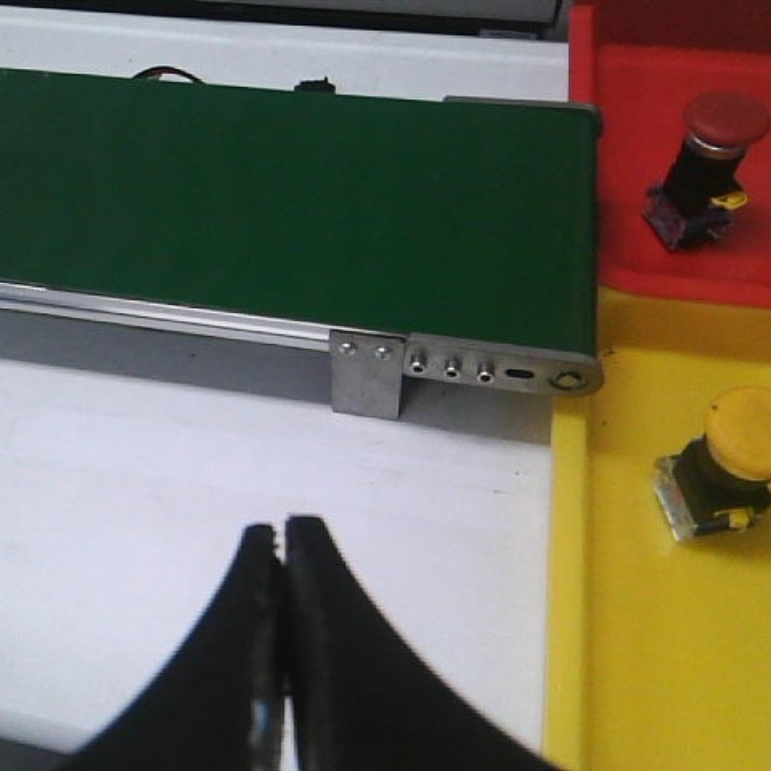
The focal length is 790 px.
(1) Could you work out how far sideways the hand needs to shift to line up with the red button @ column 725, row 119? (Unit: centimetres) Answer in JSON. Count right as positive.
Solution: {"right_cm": 20.6}
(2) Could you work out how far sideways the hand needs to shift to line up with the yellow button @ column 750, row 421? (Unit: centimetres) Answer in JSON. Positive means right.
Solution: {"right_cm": 17.0}
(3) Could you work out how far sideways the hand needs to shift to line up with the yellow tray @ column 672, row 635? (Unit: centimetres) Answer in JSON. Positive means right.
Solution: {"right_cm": 15.7}
